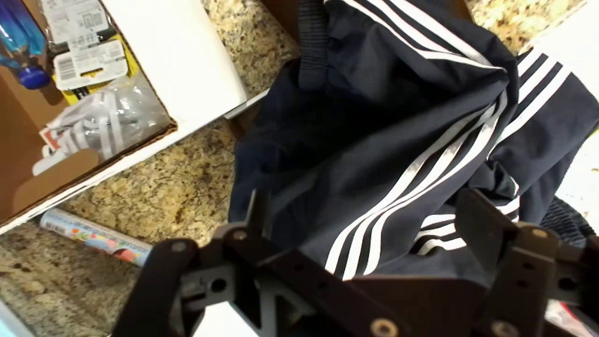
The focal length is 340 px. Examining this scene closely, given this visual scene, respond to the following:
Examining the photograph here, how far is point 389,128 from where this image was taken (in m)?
0.334

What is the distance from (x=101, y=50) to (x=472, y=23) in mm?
434

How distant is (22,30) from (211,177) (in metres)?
0.305

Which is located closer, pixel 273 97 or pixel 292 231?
pixel 292 231

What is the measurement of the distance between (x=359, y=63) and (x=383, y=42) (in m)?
0.030

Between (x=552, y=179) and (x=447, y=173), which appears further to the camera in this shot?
(x=552, y=179)

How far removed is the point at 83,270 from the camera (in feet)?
1.771

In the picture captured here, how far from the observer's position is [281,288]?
8.8 centimetres

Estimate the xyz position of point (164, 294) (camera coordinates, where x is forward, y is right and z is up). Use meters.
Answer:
(0.087, -0.035, -0.032)

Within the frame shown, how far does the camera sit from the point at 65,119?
0.383 m

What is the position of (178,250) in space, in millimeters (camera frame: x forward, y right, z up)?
(105, -38, -25)

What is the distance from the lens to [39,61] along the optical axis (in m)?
0.454

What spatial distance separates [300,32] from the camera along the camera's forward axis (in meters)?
0.364

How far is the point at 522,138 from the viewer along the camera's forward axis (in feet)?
1.282

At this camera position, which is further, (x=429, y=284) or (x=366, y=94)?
(x=366, y=94)

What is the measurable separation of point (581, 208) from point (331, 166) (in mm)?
408

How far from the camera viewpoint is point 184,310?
0.095 metres

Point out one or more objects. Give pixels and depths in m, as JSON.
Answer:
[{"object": "black jersey", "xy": [365, 154], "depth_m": 0.329}, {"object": "bottle", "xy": [28, 51], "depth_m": 0.452}]
